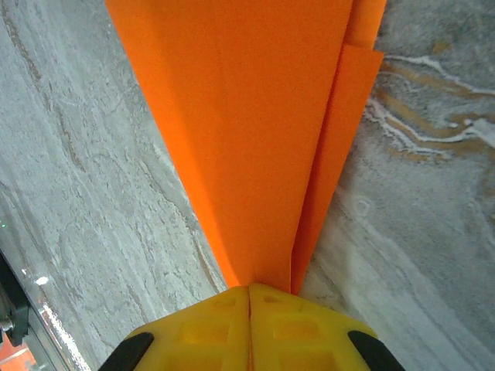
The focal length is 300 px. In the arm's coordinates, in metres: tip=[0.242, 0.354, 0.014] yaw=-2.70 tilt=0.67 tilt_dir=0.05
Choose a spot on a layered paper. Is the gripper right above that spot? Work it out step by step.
Layered paper: pixel (247, 116)
Spot straight below the gripper: (255, 297)
Gap right in the image: about 0.004 m
Gap up in the image: about 0.056 m
Image right, in the arm's axes = (cos(yaw), sin(yaw)) = (cos(-2.70), sin(-2.70)) = (-0.904, -0.427)
Image up, in the arm's axes = (-sin(yaw), cos(yaw)) = (0.427, -0.904)
Move = gap right * image right + gap up * image up = 0.004 * (-0.904, -0.427) + 0.056 * (0.427, -0.904) = (0.020, -0.052) m
Goal = tip + move = (0.242, 0.354) + (0.020, -0.052) = (0.262, 0.302) m
Length of the move = sqrt(0.020^2 + (-0.052)^2) = 0.056 m
Lined up (within 0.02 m)? 0.056 >= 0.02, so no
